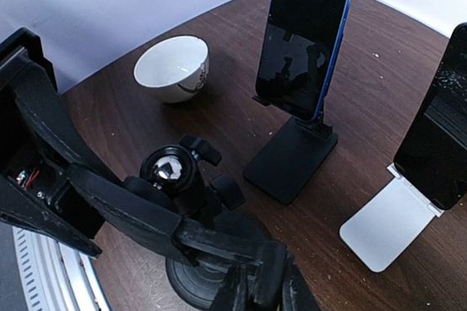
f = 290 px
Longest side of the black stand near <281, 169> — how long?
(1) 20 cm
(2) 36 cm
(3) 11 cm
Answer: 3
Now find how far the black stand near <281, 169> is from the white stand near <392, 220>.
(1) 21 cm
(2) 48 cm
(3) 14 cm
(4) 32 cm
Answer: 3
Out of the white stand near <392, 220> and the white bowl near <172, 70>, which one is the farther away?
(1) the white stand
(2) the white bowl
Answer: 2
